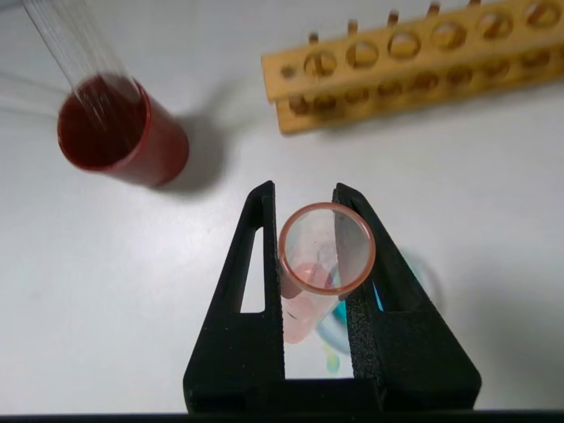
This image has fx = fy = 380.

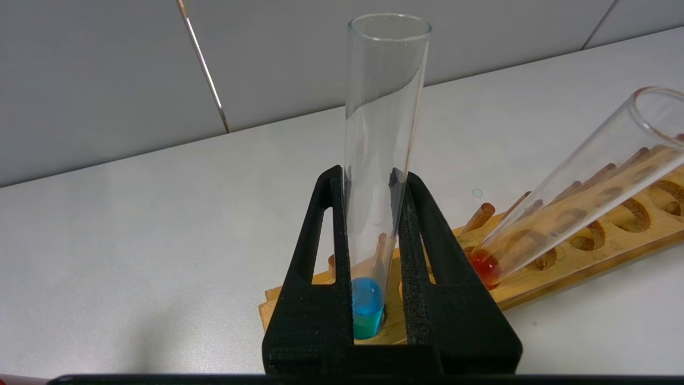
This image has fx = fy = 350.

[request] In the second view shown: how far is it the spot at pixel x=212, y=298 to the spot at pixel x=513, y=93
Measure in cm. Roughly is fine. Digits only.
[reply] 34
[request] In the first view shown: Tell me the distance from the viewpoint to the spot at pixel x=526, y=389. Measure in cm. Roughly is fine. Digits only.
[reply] 30
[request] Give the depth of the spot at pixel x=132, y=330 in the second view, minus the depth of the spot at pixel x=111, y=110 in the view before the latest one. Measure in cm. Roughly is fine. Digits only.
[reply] -9
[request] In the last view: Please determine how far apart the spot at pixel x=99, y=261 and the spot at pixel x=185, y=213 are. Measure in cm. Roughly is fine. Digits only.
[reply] 7
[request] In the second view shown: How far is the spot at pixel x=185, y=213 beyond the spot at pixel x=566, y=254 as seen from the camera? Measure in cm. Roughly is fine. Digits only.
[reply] 11
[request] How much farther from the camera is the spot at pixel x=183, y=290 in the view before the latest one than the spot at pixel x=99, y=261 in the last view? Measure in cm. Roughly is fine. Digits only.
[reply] 10
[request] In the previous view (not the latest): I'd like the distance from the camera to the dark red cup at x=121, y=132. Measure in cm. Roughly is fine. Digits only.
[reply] 34
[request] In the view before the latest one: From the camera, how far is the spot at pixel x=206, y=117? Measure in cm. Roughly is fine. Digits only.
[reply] 38
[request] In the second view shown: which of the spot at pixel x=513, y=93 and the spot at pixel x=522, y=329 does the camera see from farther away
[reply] spot at pixel x=513, y=93
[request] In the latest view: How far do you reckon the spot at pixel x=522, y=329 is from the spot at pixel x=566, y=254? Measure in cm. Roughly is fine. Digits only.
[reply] 9
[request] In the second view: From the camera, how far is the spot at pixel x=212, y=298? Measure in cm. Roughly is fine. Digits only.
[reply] 24
